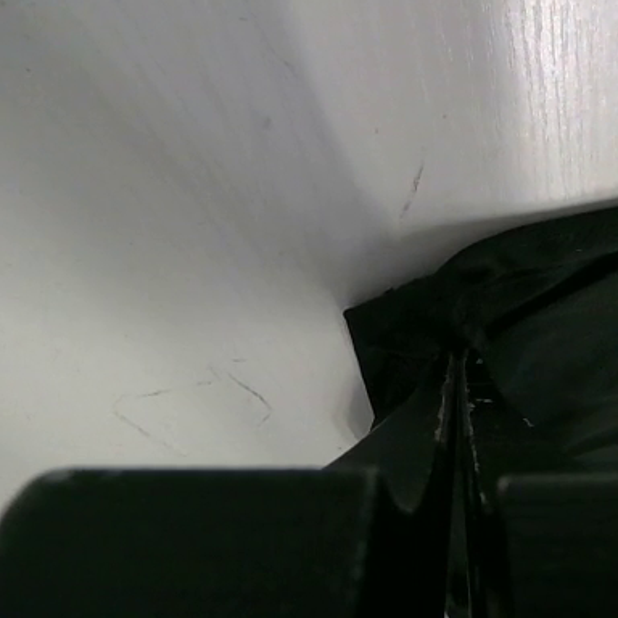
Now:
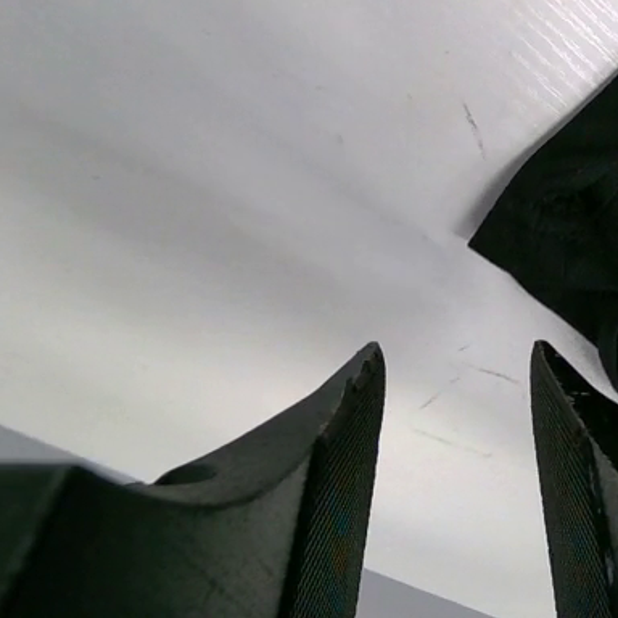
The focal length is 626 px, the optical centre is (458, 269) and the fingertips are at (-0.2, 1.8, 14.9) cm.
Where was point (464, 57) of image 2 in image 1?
[457, 129]
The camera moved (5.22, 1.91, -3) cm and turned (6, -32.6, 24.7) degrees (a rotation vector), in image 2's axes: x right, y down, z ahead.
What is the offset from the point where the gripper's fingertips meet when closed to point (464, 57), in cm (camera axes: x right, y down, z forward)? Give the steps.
Match in image 1: (457, 129)
Lens distortion: small
Without the rotation = (457, 129) rotated by (-6, 32.6, -24.7) degrees = (782, 112)
Disparity in x = 782 - 464 = 318 px
Pixels from centre = 782 - 458 = 324 px
Depth = (focal length × move right - pixels from centre × move ahead) / disparity = (626 × 5.22 - 324 × (-3)) / 318 = (3267.72 - (-972)) / 318 = 4239.72 / 318 = 13.3 cm
Right of the camera = (x - centre x) × depth / focal length = (464 - 458) × 13.3 / 626 = 0.1 cm
Down from the camera = (y - centre y) × depth / focal length = (57 - 269) × 13.3 / 626 = -4.5 cm
From the fingertips = (right, down, depth) - fingertips = (0.1, -4.5, 13.3) - (-0.2, 1.8, 14.9) = (0.3, -6.3, -1.6) cm
Between the fingers? no
